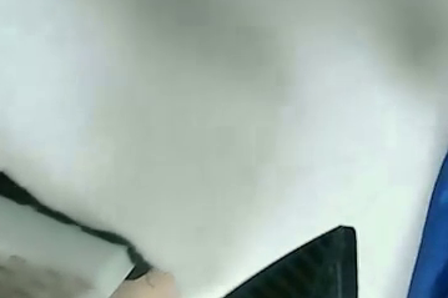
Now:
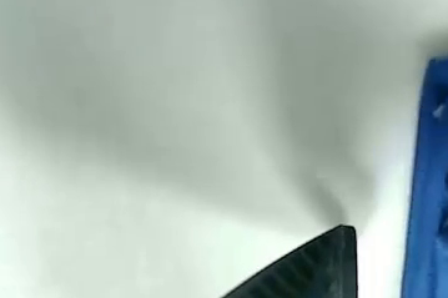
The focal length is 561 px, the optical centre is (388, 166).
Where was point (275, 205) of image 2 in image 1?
[312, 76]
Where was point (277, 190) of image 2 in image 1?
[317, 64]
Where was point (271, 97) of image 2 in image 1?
out of view
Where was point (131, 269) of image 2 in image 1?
[182, 123]
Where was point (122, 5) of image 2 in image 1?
out of view
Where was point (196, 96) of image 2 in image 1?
out of view
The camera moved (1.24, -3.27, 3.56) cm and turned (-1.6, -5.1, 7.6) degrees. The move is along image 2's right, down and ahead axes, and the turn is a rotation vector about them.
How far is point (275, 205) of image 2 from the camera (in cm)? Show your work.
Same point in image 1: (312, 76)
Lens distortion: small
With the camera's turn undone = (312, 76) rotated by (1.6, 5.1, -7.6) degrees = (350, 68)
Shift in y = 68 − 205 = -137 px
Pixels from centre = 68 − 166 = -98 px
Depth = (focal length × move down − pixels from centre × move ahead) ÷ shift = (561 × (-3.27) − (-98) × 3.56) ÷ (-137) = (-1834.47 − (-348.88)) ÷ (-137) = -1485.59 ÷ (-137) = 10.8 cm
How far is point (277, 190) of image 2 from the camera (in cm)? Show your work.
Same point in image 1: (317, 64)
Lens distortion: small
With the camera's turn undone = (317, 64) rotated by (1.6, 5.1, -7.6) degrees = (353, 56)
Shift in y = 56 − 190 = -134 px
Pixels from centre = 56 − 166 = -110 px
Depth = (focal length × move down − pixels from centre × move ahead) ÷ shift = (561 × (-3.27) − (-110) × 3.56) ÷ (-134) = (-1834.47 − (-391.6)) ÷ (-134) = -1442.87 ÷ (-134) = 10.8 cm
